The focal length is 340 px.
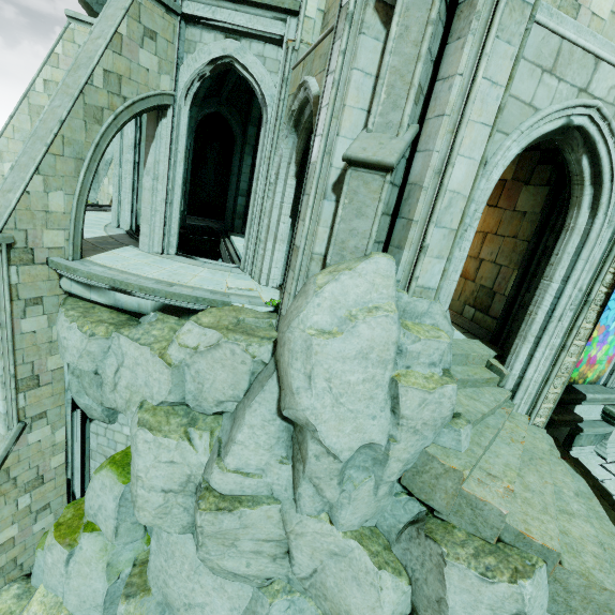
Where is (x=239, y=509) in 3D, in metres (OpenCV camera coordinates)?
(-1.19, 3.55, 6.03)

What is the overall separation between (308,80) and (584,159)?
17.5ft

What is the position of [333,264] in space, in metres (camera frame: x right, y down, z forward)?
(0.44, -0.72, 5.70)

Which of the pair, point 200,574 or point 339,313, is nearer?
point 339,313

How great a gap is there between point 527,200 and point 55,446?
14708 mm

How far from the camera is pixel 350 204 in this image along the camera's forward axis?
538 cm

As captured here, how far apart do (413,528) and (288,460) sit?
2305mm

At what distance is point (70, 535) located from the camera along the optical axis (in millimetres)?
8813

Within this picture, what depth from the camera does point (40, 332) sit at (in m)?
8.58

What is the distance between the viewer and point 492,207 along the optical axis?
995 centimetres

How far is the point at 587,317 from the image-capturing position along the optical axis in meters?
6.90

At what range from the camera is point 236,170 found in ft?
59.6

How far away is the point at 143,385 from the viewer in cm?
717

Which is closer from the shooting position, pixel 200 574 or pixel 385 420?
pixel 385 420

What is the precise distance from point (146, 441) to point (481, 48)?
8390 millimetres

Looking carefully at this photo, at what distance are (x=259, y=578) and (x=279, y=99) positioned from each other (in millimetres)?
11421

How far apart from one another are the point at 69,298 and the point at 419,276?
850 centimetres

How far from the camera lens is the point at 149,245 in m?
10.8

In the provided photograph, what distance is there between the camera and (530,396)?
7.54 meters

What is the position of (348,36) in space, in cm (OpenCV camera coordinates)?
(64, -418, 531)

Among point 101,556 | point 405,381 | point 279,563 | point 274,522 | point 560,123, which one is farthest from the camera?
point 101,556

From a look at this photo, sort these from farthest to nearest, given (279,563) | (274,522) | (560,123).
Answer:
(279,563), (274,522), (560,123)

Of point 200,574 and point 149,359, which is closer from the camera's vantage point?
point 149,359
